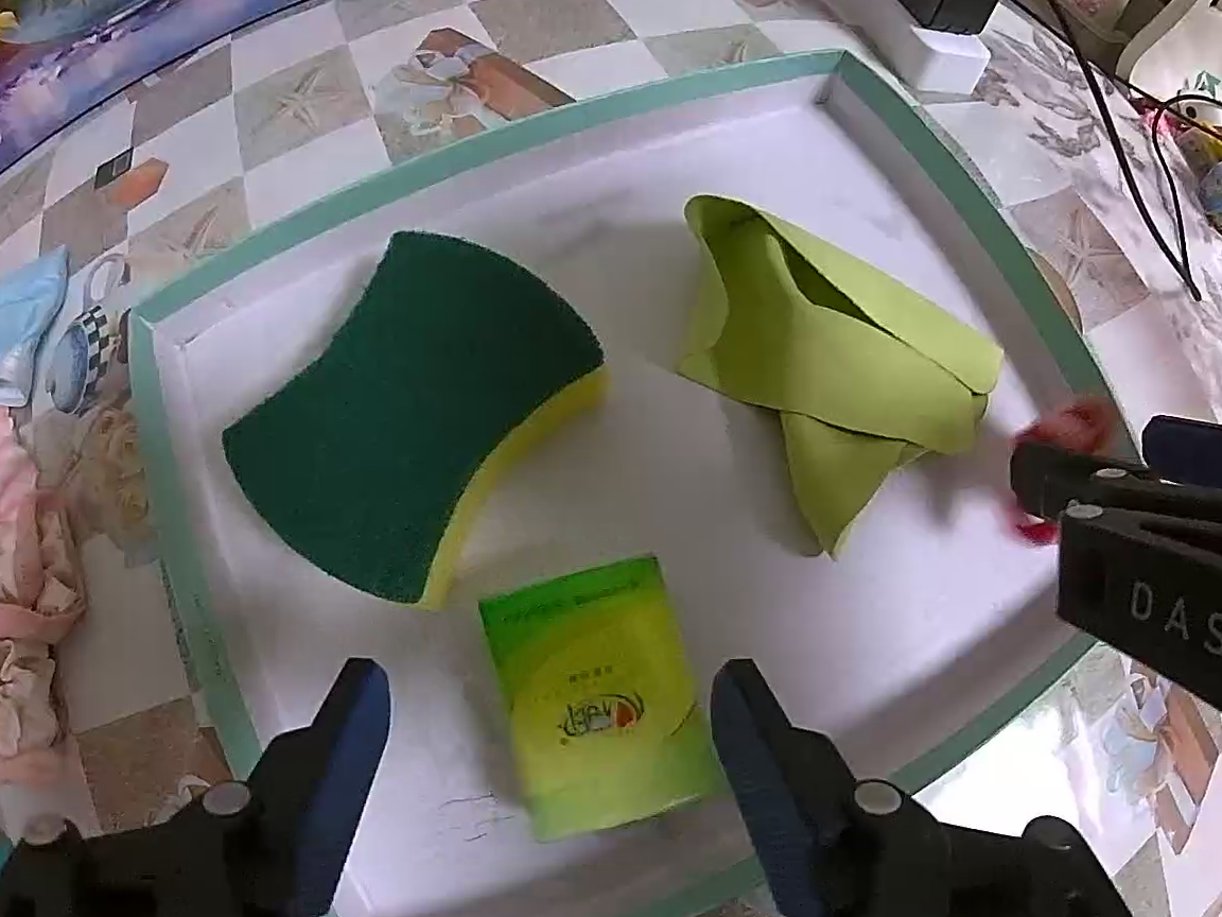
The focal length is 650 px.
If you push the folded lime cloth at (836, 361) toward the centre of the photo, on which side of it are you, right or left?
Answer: Right.
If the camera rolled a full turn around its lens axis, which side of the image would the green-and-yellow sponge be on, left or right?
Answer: Left.
